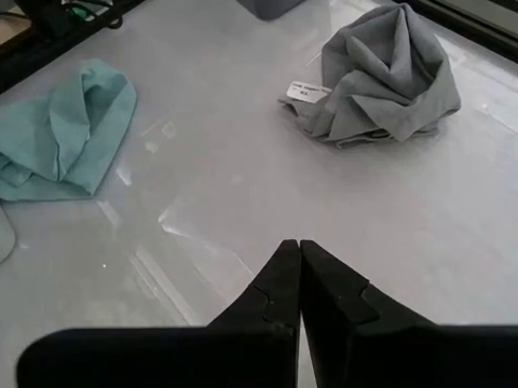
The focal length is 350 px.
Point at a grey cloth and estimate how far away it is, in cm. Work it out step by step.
Location: (387, 75)
Edges: (314, 136), (437, 42)
Apparent span = sqrt((437 - 314)**2 + (136 - 42)**2) = 155 px
True span ~ 15.3 cm
Depth = focal length * true span / apparent span = 350 * 15.3 / 155 = 34.5 cm
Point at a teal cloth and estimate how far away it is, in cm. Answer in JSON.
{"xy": [36, 149], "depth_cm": 43.0}
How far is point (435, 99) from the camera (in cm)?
33.0
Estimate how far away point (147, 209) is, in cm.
39.4
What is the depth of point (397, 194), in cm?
36.4
